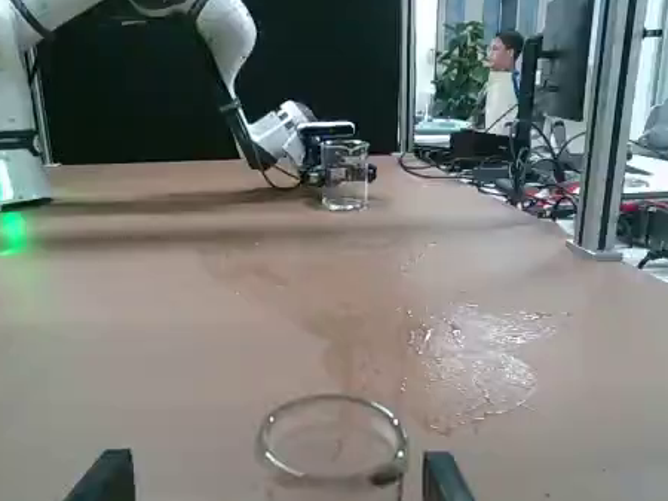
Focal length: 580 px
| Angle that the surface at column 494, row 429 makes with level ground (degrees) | 0 deg |
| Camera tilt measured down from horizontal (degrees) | 16 deg |
